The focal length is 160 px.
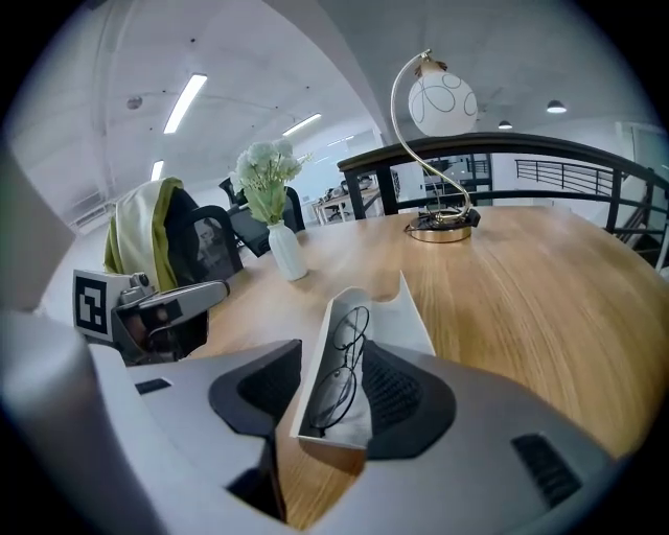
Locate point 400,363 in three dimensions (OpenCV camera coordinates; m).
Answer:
(0.034, 0.050, 0.068)

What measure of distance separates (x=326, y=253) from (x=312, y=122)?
5591 millimetres

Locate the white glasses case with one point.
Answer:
(413, 312)

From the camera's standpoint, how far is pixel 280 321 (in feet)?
0.766

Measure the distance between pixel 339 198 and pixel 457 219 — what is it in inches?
85.10

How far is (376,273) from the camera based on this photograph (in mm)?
275

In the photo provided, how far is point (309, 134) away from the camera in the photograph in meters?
4.124

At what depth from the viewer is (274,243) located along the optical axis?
1.022 feet

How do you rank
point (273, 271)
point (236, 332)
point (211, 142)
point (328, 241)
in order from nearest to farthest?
point (236, 332)
point (273, 271)
point (328, 241)
point (211, 142)

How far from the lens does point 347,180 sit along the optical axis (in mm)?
657

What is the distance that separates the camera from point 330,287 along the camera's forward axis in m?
0.276

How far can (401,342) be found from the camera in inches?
5.61

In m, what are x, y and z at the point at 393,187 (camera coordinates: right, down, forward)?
(0.249, -0.318, 0.597)

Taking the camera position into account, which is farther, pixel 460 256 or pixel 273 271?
pixel 273 271

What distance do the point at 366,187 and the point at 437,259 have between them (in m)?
2.325

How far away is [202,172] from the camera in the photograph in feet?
12.830

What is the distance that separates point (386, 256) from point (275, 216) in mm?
240

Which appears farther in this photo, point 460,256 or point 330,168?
point 330,168
